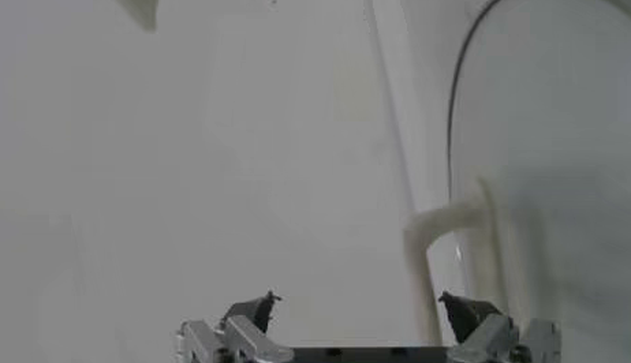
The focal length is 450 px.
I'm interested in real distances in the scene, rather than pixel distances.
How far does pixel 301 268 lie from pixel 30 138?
384 millimetres

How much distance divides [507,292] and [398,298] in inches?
10.75

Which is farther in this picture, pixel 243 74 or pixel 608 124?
pixel 243 74

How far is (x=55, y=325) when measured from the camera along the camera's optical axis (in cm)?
56.8

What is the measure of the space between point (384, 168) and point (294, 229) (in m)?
0.140

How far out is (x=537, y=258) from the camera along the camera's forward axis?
0.249 metres

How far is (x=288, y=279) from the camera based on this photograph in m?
0.569

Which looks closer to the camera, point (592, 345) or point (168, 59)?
point (592, 345)

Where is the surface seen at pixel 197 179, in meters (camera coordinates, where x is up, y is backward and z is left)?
(0.002, -0.581, 0.150)

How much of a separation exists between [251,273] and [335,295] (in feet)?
0.359

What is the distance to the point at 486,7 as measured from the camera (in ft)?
0.836

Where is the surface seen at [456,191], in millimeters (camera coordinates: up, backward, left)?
(-9, -379, -121)

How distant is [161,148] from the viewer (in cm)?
58.6

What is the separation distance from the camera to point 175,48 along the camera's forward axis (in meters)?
0.595

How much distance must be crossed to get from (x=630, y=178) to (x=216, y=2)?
21.79 inches

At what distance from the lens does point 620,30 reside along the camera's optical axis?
0.153 meters

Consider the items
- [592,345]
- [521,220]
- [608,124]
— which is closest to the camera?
[608,124]

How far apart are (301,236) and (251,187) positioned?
8.9 centimetres

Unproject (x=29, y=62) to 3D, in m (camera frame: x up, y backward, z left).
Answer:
(0.153, -0.599, 0.369)

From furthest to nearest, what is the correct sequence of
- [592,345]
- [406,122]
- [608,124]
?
[406,122], [592,345], [608,124]

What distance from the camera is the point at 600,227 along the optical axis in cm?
18.4

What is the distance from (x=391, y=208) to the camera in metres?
0.573

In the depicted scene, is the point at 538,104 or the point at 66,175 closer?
the point at 538,104
